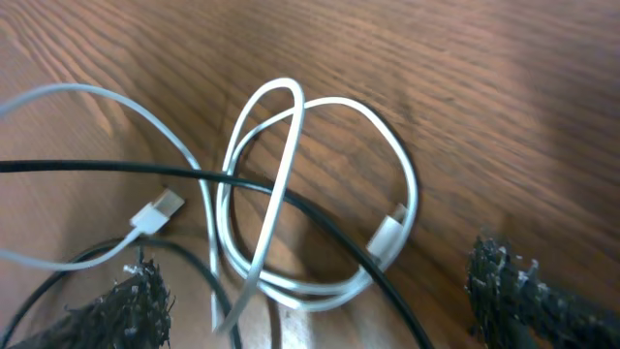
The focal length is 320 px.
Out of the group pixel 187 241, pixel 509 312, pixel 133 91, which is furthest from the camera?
pixel 133 91

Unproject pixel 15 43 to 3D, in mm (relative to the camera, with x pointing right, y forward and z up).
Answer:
(-280, 300, 125)

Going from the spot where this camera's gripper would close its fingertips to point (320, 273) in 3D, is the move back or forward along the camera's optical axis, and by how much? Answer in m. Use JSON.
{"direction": "forward", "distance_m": 0.044}

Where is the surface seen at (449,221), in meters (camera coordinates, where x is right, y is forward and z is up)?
(0.058, 0.128, -0.020)

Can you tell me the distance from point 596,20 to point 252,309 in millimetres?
196

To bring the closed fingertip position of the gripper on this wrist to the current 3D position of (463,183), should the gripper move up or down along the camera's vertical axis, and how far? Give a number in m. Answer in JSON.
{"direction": "up", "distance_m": 0.030}

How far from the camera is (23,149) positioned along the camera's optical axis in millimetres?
241

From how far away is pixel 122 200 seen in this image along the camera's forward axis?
0.191 metres

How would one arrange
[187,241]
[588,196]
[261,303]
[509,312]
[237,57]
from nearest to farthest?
[509,312] < [588,196] < [261,303] < [187,241] < [237,57]

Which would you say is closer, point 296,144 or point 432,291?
point 432,291

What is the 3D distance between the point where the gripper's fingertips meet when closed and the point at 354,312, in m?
0.045

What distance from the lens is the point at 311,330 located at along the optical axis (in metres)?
0.132

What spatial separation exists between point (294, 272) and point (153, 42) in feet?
0.651

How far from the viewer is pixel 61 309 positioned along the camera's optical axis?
0.591ft

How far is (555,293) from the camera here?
0.108 metres

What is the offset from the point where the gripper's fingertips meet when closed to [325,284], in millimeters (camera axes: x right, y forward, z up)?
(8, 41, -13)

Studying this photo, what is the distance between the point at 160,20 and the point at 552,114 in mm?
255

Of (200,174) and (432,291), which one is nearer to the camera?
(432,291)

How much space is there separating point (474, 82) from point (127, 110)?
0.213 m

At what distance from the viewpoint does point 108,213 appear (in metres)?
0.192

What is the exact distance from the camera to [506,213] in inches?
4.80

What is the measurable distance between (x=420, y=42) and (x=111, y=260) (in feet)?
0.679

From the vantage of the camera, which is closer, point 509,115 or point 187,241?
point 509,115

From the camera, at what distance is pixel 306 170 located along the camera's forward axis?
0.156 meters

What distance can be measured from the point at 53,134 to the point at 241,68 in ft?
0.527

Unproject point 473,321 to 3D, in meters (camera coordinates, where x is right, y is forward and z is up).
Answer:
(0.044, 0.083, -0.039)

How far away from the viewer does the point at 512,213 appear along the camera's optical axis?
12.1 centimetres
